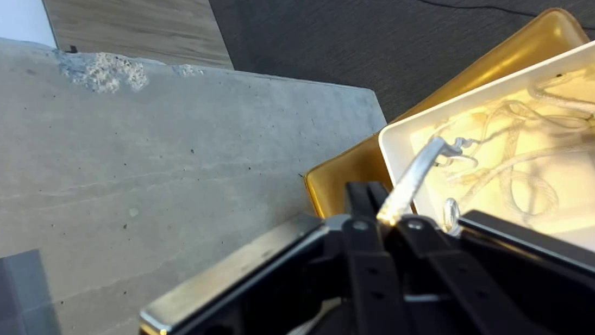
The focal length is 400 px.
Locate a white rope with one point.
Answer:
[413, 177]

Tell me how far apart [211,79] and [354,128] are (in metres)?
0.679

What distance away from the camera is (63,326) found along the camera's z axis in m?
0.480

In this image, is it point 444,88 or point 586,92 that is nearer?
point 586,92

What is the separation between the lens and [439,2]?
1.574 metres

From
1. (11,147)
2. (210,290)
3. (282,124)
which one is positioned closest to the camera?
(210,290)

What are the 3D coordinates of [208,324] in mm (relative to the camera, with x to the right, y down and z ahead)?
(-19, 34, 87)

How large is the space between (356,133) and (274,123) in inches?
19.09

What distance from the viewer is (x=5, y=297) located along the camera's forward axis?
17.51 inches

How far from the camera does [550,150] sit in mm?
729

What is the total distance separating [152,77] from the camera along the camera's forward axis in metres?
0.739

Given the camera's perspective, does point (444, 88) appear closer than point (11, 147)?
No

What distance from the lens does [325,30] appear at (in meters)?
1.890

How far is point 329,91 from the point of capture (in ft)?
4.454

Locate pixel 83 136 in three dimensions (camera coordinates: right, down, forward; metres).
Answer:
(-0.313, -0.045, 0.584)

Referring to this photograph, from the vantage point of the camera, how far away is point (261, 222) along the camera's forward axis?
32.79 inches

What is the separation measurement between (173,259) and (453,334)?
23.68 inches

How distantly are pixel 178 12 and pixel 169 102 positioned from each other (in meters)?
1.434
